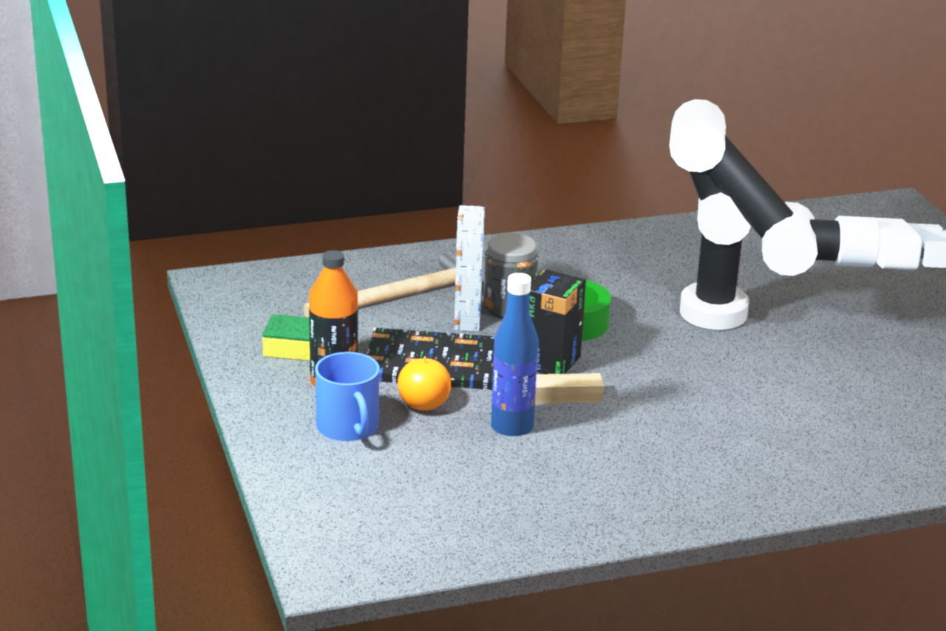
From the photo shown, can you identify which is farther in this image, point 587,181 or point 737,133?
point 737,133

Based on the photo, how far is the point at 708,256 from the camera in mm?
2720

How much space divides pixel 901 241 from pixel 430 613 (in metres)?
1.124

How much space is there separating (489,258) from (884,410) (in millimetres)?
628

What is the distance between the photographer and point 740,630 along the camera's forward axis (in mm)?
3196

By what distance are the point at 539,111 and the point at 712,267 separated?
2604 mm

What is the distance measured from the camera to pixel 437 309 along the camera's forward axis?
2784 millimetres

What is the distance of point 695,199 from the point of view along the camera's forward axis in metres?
4.771

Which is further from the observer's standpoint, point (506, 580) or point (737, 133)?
point (737, 133)

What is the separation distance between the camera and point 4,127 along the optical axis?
396.6 cm

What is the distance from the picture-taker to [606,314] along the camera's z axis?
2.719m

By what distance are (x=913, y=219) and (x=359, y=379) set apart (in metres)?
1.145

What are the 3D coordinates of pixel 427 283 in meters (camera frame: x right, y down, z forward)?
(-0.072, -0.051, 2.818)

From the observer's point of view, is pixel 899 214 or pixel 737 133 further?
pixel 737 133

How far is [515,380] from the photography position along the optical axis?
7.970ft

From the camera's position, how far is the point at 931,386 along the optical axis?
2.627 metres

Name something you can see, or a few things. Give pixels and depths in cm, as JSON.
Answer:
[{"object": "book", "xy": [440, 347], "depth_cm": 265.2}, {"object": "block", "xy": [569, 389], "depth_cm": 254.3}]

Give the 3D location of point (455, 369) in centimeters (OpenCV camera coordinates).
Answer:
(-2.5, 7.8, 260.0)
